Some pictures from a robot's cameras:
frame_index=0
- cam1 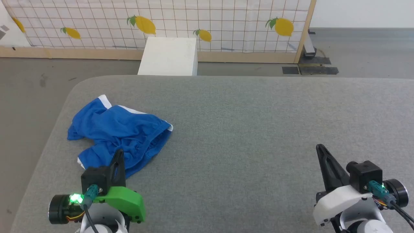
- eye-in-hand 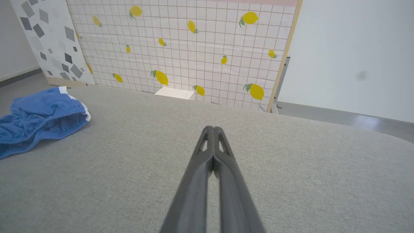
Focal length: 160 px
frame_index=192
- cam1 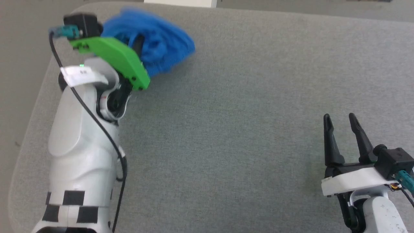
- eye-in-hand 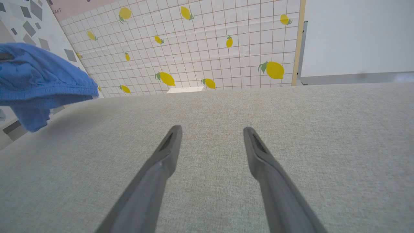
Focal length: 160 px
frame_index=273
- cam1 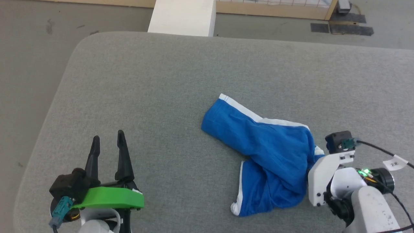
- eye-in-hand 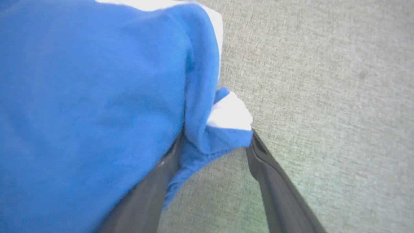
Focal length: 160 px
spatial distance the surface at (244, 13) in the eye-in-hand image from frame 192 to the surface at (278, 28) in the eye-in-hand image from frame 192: 6.0 inches.
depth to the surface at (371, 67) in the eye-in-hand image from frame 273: 4.2 inches.
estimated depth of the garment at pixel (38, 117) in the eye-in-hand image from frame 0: 12.0 inches.
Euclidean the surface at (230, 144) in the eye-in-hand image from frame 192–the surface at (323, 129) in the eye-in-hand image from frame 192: 4.5 inches.
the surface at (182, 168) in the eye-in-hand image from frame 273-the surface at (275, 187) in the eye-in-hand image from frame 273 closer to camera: The surface at (275, 187) in the eye-in-hand image from frame 273.
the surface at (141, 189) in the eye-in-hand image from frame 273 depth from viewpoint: 2.5 inches.
